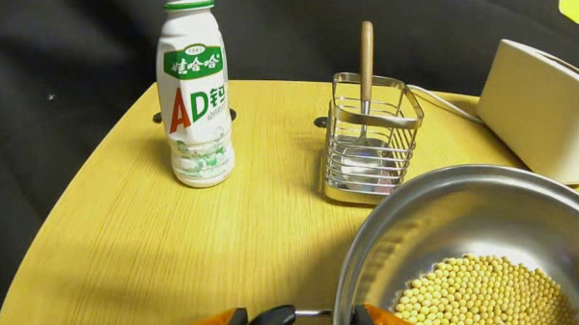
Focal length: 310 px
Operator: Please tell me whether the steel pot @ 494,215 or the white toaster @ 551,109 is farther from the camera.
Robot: The white toaster
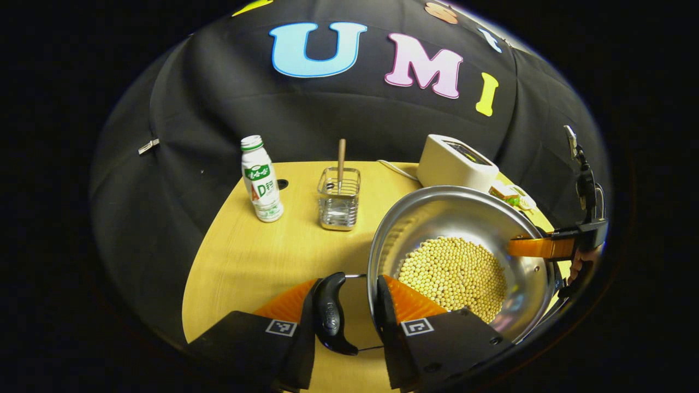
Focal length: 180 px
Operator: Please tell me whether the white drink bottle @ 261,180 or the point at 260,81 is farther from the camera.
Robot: The point at 260,81
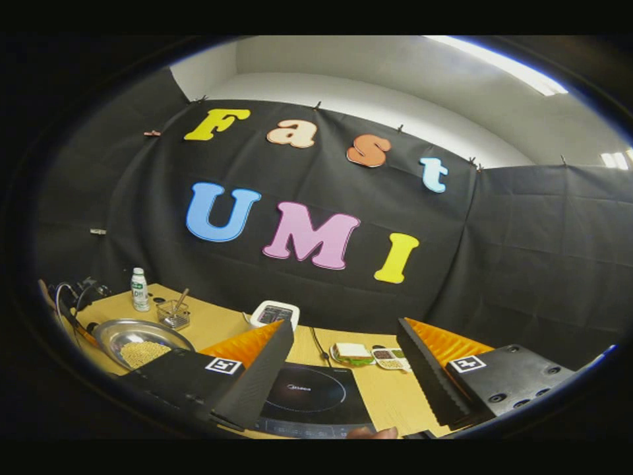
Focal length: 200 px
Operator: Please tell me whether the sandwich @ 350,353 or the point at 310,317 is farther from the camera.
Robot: The point at 310,317
